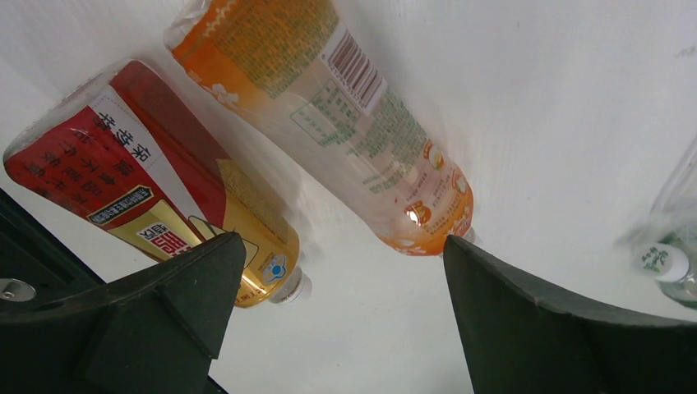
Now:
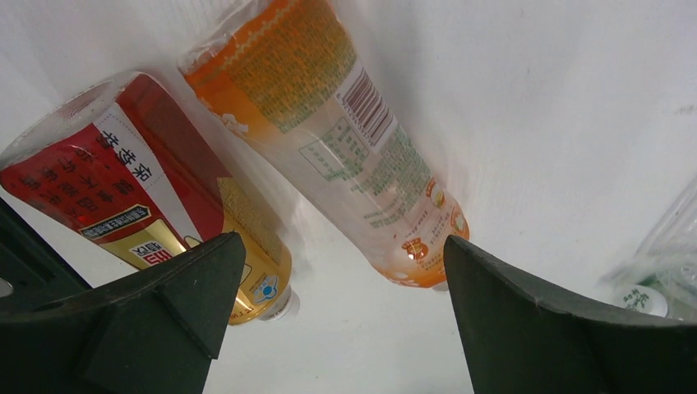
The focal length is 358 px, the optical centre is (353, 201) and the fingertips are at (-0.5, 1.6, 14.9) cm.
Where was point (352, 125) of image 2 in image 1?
[341, 86]
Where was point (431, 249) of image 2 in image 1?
[433, 212]
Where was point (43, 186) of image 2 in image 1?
[48, 173]
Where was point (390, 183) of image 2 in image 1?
[385, 145]
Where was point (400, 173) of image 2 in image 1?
[395, 135]
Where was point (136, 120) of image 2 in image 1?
[131, 101]
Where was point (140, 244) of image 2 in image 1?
[146, 226]
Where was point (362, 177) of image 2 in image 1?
[356, 140]
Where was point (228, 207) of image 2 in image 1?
[229, 187]
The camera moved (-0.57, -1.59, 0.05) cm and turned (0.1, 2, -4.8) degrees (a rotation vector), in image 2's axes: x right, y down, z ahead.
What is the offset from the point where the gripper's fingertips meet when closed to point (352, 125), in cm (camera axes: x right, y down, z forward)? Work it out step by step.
In image 1: (341, 86)
Lens distortion: small
Without the rotation = (341, 86) rotated by (-0.1, -2, 4.8) degrees = (338, 85)
Parallax in y = 85 - 125 = -40 px
Pixels from centre = 85 - 201 = -116 px
Depth = (focal length · move down - pixels from centre · move ahead) / parallax = (358 · (-1.59) - (-116) · 0.05) / (-40) = (-569.22 - (-5.8)) / (-40) = -563.42 / (-40) = 14.1 cm
Right of the camera = (x - centre x) · depth / focal length = (352 - 353) · 14.1 / 358 = 0.0 cm
Down from the camera = (y - centre y) · depth / focal length = (125 - 201) · 14.1 / 358 = -3.0 cm
Offset = (right, down, depth) - fingertips = (0.0, -3.0, 14.1) - (-0.5, 1.6, 14.9) = (0.5, -4.6, -0.8) cm
Between the fingers? no
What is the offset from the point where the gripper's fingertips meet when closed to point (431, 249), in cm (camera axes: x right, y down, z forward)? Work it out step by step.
In image 1: (433, 212)
Lens distortion: small
Without the rotation = (433, 212) rotated by (-0.1, -2, 4.8) degrees = (419, 219)
Parallax in y = 219 - 249 = -30 px
Pixels from centre = 219 - 201 = 18 px
Depth = (focal length · move down - pixels from centre · move ahead) / parallax = (358 · (-1.59) - 18 · 0.05) / (-30) = (-569.22 - 0.9) / (-30) = -570.12 / (-30) = 19.0 cm
Right of the camera = (x - centre x) · depth / focal length = (431 - 353) · 19.0 / 358 = 4.1 cm
Down from the camera = (y - centre y) · depth / focal length = (249 - 201) · 19.0 / 358 = 2.5 cm
Offset = (right, down, depth) - fingertips = (4.1, 2.5, 19.0) - (-0.5, 1.6, 14.9) = (4.6, 0.9, 4.1) cm
Between the fingers? no
